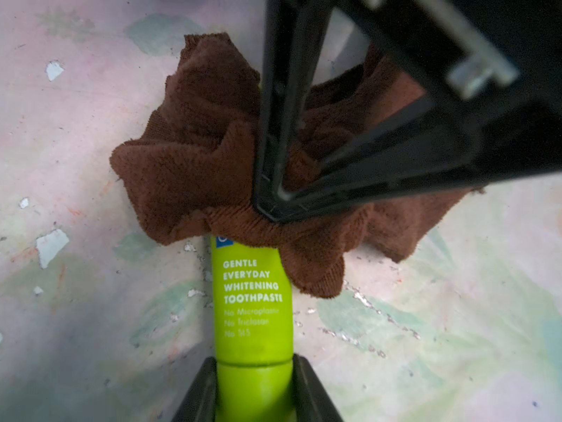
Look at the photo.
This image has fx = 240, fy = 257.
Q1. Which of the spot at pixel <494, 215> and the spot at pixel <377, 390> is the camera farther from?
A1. The spot at pixel <494, 215> is further.

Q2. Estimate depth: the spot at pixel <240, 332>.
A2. It's roughly 0.079 m from the lens.

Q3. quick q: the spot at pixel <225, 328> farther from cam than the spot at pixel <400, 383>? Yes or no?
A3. No

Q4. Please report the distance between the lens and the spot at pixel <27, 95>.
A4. Close to 0.113 m.

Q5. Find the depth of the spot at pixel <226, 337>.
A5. Maybe 0.080 m.

